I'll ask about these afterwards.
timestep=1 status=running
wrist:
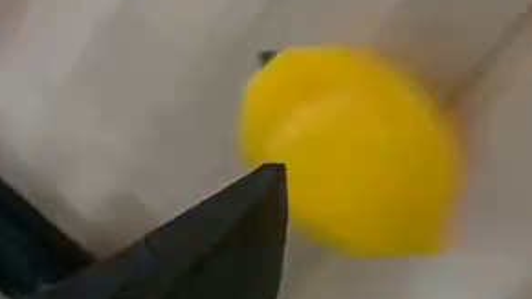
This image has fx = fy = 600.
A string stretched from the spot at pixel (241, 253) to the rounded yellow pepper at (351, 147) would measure 8 cm.
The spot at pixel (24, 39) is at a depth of 23 cm.
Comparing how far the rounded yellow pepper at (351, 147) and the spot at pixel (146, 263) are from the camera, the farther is the rounded yellow pepper at (351, 147).
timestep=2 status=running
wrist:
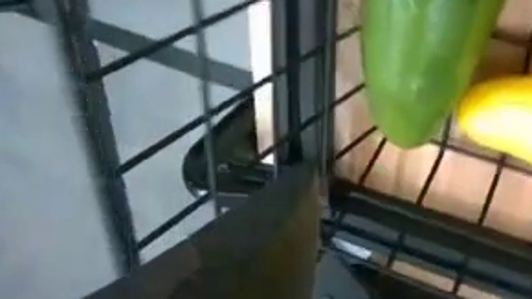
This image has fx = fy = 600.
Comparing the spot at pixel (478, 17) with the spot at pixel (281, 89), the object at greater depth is the spot at pixel (281, 89).
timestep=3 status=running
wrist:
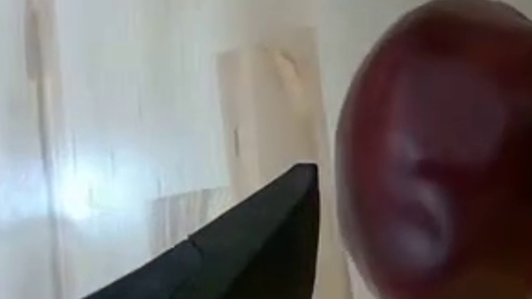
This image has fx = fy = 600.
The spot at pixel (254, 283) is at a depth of 7 cm.
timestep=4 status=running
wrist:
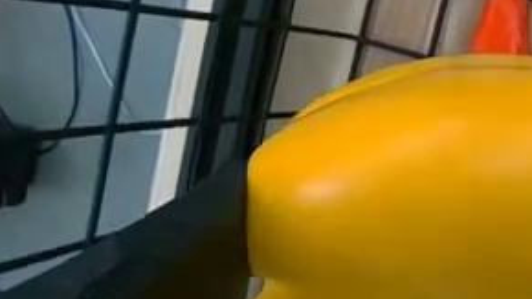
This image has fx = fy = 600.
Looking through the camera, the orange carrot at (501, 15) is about 17 cm away.
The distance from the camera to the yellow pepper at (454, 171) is 8 cm.
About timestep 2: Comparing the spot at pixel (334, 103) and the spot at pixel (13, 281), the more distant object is the spot at pixel (13, 281).
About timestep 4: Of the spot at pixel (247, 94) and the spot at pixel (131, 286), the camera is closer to the spot at pixel (131, 286).
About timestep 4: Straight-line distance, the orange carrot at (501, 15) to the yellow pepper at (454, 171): 10 cm.
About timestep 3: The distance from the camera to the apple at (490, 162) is 11 cm.
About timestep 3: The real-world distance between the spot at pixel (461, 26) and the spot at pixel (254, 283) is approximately 7 cm.
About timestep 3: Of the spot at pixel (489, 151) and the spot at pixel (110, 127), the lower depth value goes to the spot at pixel (489, 151).
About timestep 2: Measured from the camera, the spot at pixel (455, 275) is 26 cm away.
